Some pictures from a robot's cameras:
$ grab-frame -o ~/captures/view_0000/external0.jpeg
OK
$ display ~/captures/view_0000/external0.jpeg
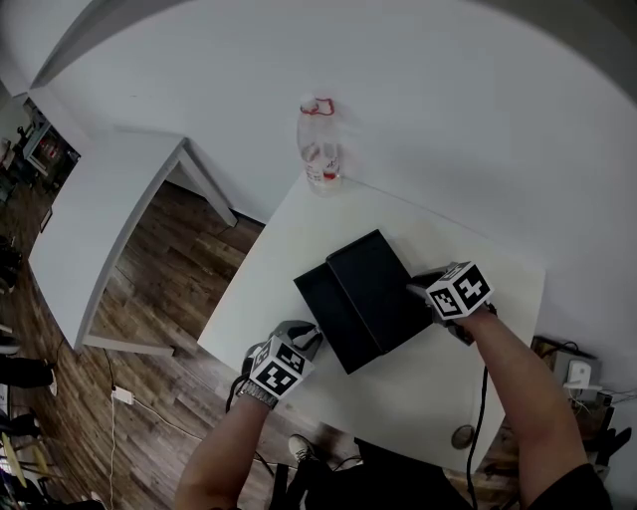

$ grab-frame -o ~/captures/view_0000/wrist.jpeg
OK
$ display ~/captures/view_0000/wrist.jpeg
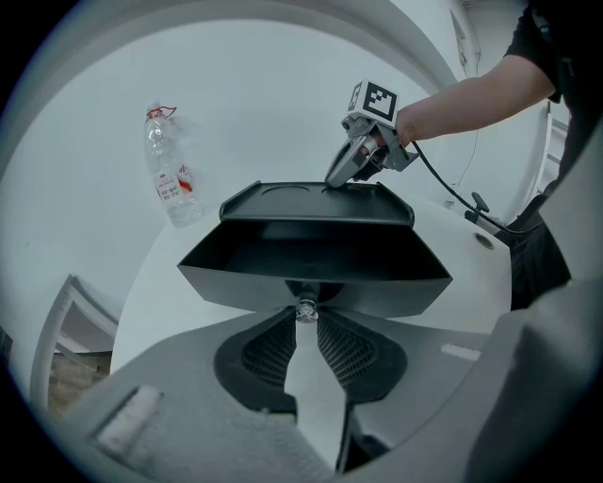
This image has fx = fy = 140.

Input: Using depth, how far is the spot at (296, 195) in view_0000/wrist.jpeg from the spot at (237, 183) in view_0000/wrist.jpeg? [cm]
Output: 27.4
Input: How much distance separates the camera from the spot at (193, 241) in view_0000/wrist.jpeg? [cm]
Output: 24.8
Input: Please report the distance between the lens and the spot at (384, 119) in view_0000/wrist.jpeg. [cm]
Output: 15.6
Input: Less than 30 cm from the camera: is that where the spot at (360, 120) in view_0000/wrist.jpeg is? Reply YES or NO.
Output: YES.
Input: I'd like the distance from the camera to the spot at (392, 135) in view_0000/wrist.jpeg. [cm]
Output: 16.9
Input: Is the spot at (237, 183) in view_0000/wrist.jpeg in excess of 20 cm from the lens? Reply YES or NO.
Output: YES.
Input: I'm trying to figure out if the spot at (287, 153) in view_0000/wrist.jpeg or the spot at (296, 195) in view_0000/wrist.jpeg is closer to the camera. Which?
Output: spot at (296, 195) in view_0000/wrist.jpeg
